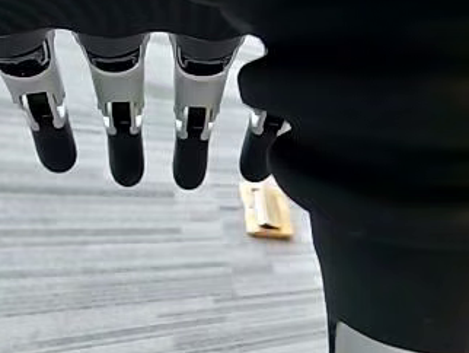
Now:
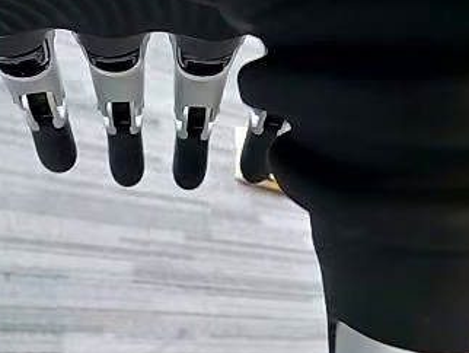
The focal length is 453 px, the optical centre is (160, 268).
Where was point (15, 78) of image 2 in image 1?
on the gripper
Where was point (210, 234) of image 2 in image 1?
[234, 292]
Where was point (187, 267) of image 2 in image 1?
[219, 330]
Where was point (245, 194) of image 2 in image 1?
[258, 246]
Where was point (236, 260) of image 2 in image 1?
[259, 313]
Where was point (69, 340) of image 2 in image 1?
out of view
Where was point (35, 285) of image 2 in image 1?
out of view
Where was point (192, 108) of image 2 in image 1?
on the gripper
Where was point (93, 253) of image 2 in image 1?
[137, 336]
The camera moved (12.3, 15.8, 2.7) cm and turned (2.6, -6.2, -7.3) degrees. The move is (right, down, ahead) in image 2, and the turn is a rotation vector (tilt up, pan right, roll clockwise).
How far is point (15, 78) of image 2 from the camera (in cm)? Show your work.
In image 1: it moves with the camera, so can't triangulate
Estimated depth ≈ 14.3 cm
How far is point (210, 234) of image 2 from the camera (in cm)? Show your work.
In image 1: (234, 292)
Lens distortion: small
Corrected for the turn = (234, 292) rotated by (-2.6, 6.2, 7.3) degrees = (281, 326)
Disparity in y = 326 - 234 = 92 px
Pixels from centre = 326 - 268 = 58 px
Depth = (focal length × move down - pixels from centre × move ahead) / disparity = (453 × 15.8 - 58 × 2.7) / 92 = (7157.4 - 156.6) / 92 = 7000.8 / 92 = 76.1 cm
